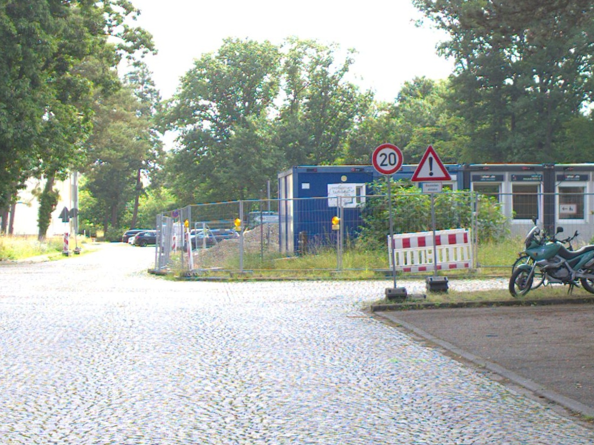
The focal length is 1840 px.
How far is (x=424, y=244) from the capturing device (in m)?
45.1

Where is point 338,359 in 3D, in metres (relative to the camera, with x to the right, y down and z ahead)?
(0.49, 1.61, 21.61)

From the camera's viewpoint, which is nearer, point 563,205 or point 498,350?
point 498,350

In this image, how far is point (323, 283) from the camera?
147 feet

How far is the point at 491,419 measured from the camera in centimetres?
1514

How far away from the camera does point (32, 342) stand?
23.6 metres

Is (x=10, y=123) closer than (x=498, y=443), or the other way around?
(x=498, y=443)

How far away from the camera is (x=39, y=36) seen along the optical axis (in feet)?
262

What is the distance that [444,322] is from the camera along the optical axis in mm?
29361

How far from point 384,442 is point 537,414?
2697 mm

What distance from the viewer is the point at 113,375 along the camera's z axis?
18.7 m

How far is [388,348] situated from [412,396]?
22.2ft

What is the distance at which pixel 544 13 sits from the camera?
38.8m

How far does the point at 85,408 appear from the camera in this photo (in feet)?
49.8

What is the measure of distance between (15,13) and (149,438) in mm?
67614

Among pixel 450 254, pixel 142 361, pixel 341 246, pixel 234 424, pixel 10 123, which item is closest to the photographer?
pixel 234 424

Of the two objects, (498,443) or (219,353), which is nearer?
(498,443)

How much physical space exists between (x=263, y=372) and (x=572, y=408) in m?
4.08

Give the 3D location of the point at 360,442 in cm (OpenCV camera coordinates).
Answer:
(46, 159, 1336)

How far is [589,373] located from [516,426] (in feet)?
15.9

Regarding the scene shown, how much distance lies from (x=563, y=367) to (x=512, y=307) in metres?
13.6

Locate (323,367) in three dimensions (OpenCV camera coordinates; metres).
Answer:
(0.29, 1.60, 20.29)

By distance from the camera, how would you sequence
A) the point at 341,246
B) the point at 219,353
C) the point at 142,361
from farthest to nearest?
the point at 341,246 → the point at 219,353 → the point at 142,361
